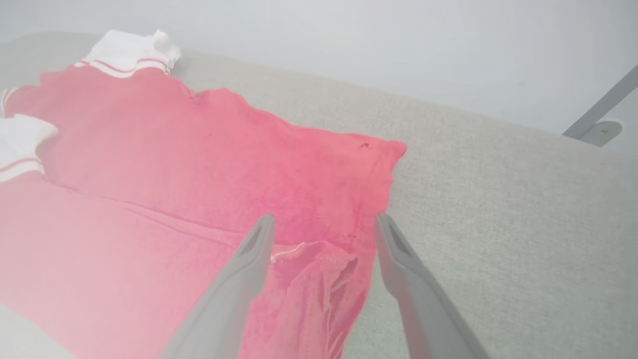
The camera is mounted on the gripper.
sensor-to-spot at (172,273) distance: 15.9 cm
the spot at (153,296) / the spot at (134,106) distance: 18.2 cm
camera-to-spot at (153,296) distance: 15.4 cm
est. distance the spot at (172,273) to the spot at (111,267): 4.5 cm
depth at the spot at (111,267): 16.2 cm
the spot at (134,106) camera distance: 23.4 cm
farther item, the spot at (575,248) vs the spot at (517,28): The spot at (517,28)
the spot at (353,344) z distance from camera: 14.4 cm
